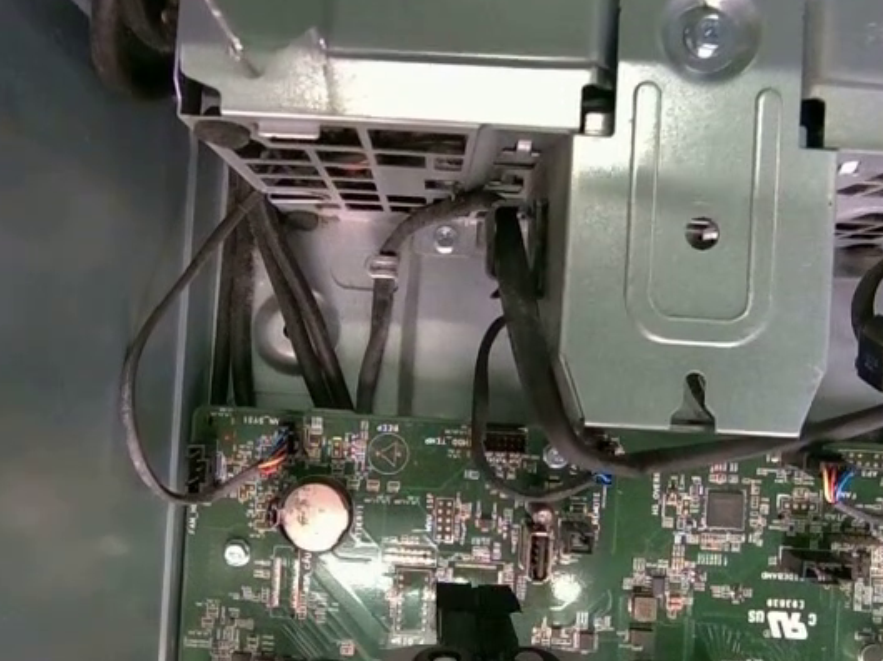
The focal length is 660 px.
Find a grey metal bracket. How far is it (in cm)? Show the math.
Pixel: (688, 273)
Edge pixels: (553, 192), (832, 206)
Span in the image = √((832 − 553)² + (206 − 192)²) = 279 px
Real span ≈ 5.0 cm
Depth = focal length × real span ÷ span in the image = 660 × 5.0 ÷ 279 = 11.8 cm
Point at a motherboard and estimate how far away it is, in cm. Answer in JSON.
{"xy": [722, 573], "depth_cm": 19.7}
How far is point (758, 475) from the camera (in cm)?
19.8
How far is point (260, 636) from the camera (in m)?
0.198
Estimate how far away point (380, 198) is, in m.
0.187
